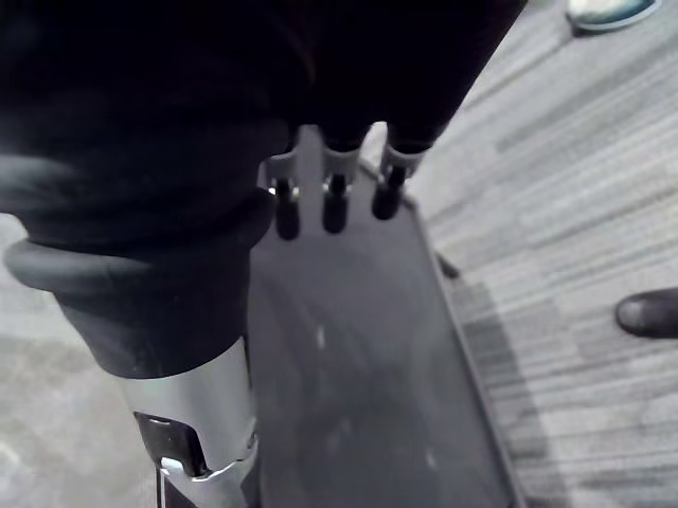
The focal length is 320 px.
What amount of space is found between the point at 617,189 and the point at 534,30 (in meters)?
0.364

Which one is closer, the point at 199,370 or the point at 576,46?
the point at 199,370

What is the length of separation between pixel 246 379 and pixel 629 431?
2.039ft

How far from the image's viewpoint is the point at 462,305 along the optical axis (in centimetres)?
63.0

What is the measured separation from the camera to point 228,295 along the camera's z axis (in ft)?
0.201

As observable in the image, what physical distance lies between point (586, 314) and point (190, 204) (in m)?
0.632

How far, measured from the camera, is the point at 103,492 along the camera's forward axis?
13.7 centimetres

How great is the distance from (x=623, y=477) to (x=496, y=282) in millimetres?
330

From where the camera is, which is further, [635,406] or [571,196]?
[571,196]

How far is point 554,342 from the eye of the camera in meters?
0.529

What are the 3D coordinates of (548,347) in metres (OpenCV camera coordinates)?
(0.360, 0.136, 0.534)

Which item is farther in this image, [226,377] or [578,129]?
[578,129]

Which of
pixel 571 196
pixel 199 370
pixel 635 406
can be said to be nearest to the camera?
pixel 199 370

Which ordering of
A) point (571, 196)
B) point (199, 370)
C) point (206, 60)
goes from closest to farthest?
point (206, 60), point (199, 370), point (571, 196)

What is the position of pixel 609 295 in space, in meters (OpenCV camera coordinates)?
(0.429, 0.046, 0.494)

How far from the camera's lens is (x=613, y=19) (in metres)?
0.525

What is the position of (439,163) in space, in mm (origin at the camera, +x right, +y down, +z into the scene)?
(237, -224, 706)

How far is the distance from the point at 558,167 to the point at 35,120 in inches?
27.47

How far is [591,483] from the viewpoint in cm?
47.1

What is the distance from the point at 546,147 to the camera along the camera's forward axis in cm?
57.9

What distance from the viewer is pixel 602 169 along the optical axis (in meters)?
0.523

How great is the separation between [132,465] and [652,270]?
654mm

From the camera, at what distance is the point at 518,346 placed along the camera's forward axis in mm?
561
